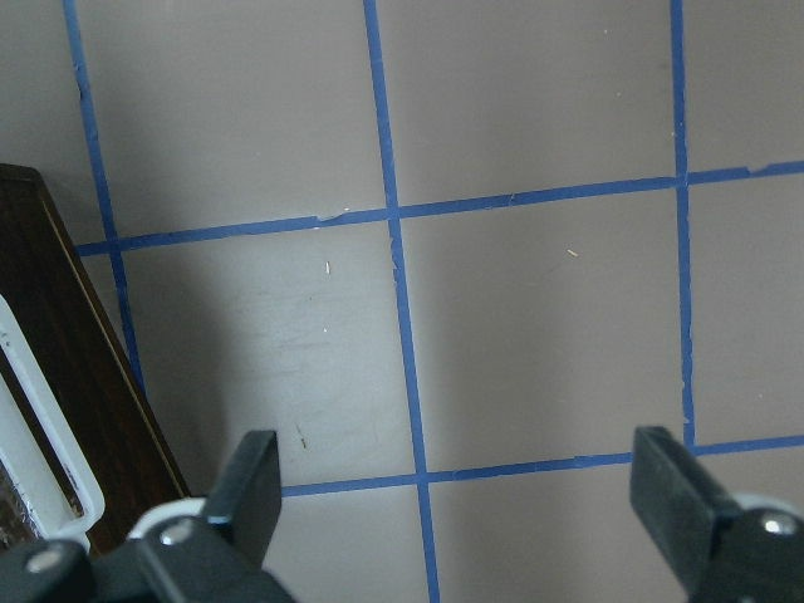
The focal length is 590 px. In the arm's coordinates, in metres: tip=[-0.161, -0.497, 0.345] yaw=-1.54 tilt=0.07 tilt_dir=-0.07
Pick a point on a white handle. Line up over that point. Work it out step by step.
White handle: pixel (23, 363)
Going straight down, the gripper lands at: (432, 289)
Error right in the picture: about -0.243 m
Error up in the picture: about -0.020 m
Picture right, in the arm's axes = (cos(yaw), sin(yaw)) = (cos(-1.54), sin(-1.54)) = (0.031, -1.000)
Picture up, in the arm's axes = (-sin(yaw), cos(yaw)) = (1.000, 0.031)
Move = error right * picture right + error up * picture up = -0.243 * (0.031, -1.000) + (-0.020) * (1.000, 0.031) = (-0.028, 0.242) m
New position = tip + move = (-0.161, -0.497) + (-0.028, 0.242) = (-0.189, -0.255) m
Distance to move = sqrt((-0.028)^2 + 0.242^2) = 0.244 m
Lined up before the move (within 0.02 m)? 0.244 >= 0.02, so no
